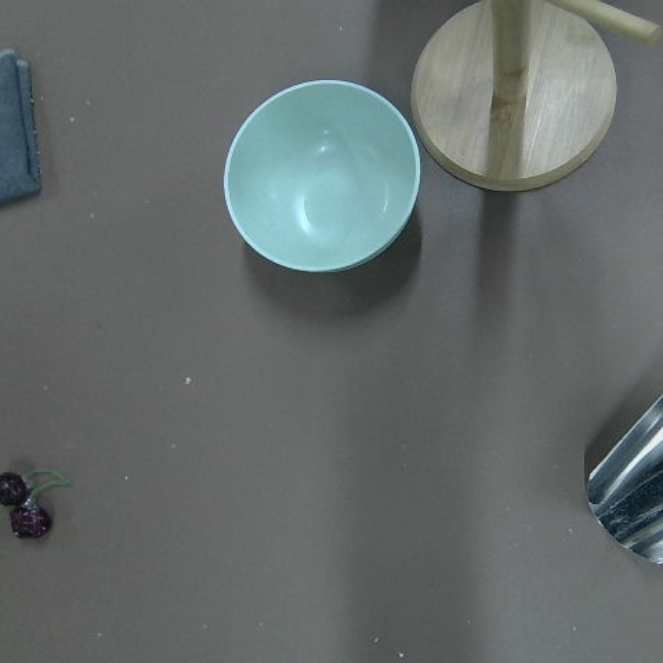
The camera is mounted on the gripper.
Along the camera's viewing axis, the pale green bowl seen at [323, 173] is forty-eight centimetres out.
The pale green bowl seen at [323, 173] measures thirteen centimetres across.
